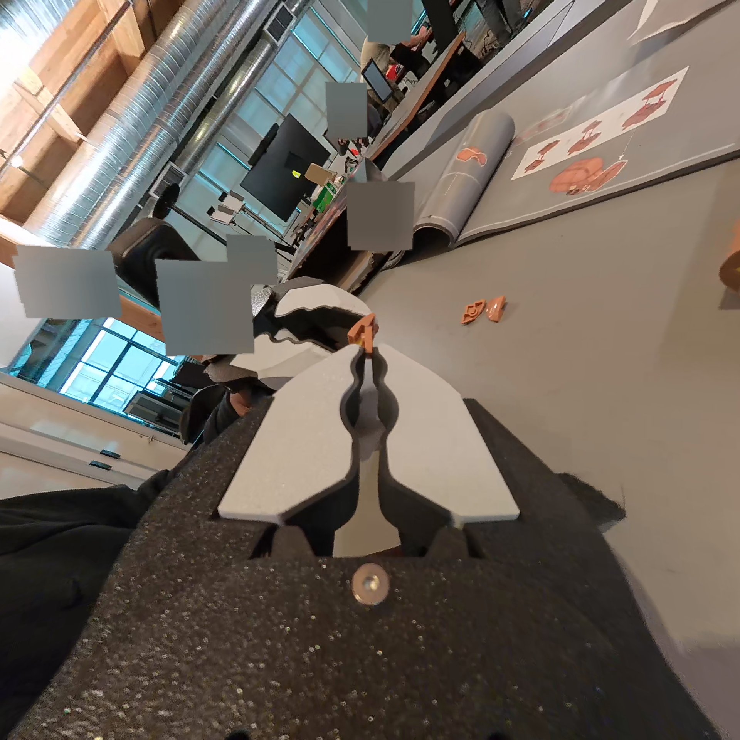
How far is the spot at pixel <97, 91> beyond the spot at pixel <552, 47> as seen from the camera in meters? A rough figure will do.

3.3

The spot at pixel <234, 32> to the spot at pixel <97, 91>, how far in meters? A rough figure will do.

2.0

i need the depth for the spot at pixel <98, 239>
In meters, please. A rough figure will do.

4.1

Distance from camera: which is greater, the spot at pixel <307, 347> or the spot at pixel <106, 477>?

spot at pixel <106, 477>

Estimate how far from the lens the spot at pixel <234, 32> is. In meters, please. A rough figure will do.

4.2

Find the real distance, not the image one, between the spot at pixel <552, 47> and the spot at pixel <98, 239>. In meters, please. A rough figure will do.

5.4

